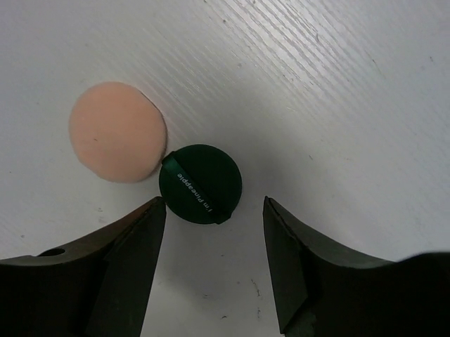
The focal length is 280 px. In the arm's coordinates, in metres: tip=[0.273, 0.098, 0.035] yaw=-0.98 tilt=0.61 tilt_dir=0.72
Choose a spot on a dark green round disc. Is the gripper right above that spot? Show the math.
Dark green round disc: pixel (201, 183)
Where the gripper would land: (217, 190)
Error right in the picture ≈ -0.011 m
Error up in the picture ≈ 0.004 m
Picture right, in the arm's axes = (cos(yaw), sin(yaw)) = (cos(-0.98), sin(-0.98)) = (0.557, -0.830)
Picture up, in the arm's axes = (-sin(yaw), cos(yaw)) = (0.830, 0.557)
Move = error right × picture right + error up × picture up = -0.011 × (0.557, -0.830) + 0.004 × (0.830, 0.557) = (-0.003, 0.011) m
Target = tip + move = (0.273, 0.098) + (-0.003, 0.011) = (0.270, 0.109) m
Length of the move = √((-0.003)² + 0.011²) = 0.011 m
Lined up (within 0.02 m)? 0.011 < 0.02, so yes
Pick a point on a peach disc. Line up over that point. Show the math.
Peach disc: pixel (117, 131)
Where the gripper would land: (217, 190)
Error right in the picture ≈ -0.060 m
Error up in the picture ≈ 0.035 m
Picture right, in the arm's axes = (cos(yaw), sin(yaw)) = (cos(-0.98), sin(-0.98)) = (0.557, -0.830)
Picture up, in the arm's axes = (-sin(yaw), cos(yaw)) = (0.830, 0.557)
Move = error right × picture right + error up × picture up = -0.060 × (0.557, -0.830) + 0.035 × (0.830, 0.557) = (-0.004, 0.069) m
Target = tip + move = (0.273, 0.098) + (-0.004, 0.069) = (0.269, 0.167) m
Length of the move = √((-0.004)² + 0.069²) = 0.069 m
Lined up before the move (within 0.02 m)? 0.069 ≥ 0.02, so no
